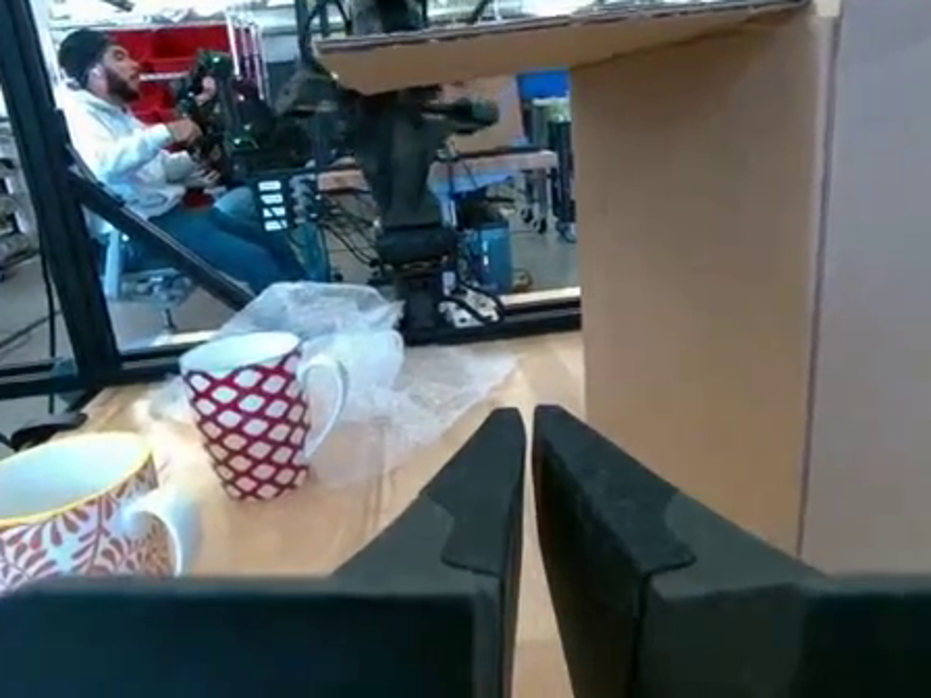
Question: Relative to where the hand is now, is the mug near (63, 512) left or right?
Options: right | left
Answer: left

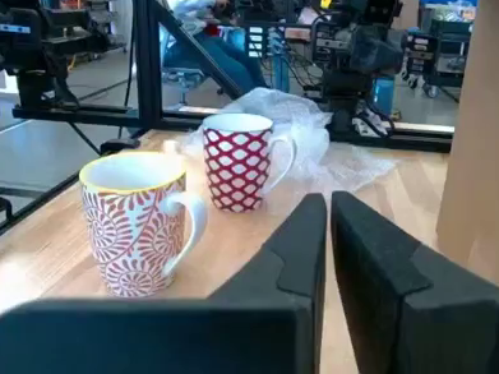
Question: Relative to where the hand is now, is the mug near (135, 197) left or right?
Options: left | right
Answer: left

